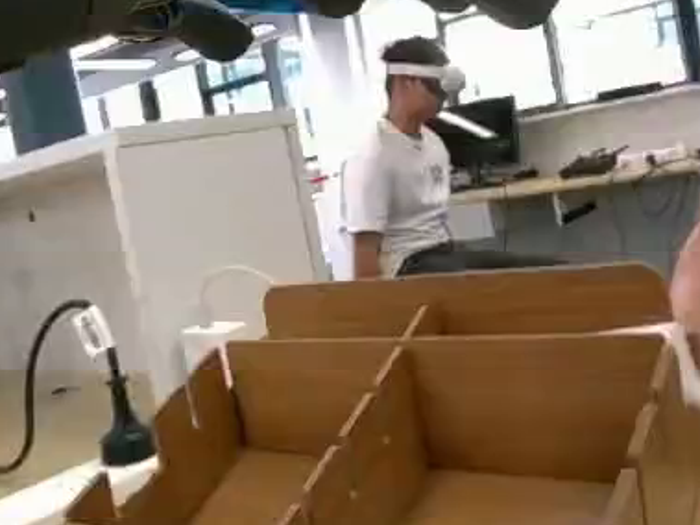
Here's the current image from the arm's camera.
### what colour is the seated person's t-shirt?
The t-shirt is white.

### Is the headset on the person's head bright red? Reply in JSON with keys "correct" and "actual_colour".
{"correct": false, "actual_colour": "white"}

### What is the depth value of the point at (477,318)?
13.0 inches

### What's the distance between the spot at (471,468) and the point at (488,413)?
1.0 inches

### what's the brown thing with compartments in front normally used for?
It's normally used for keeping small items sorted and stored.

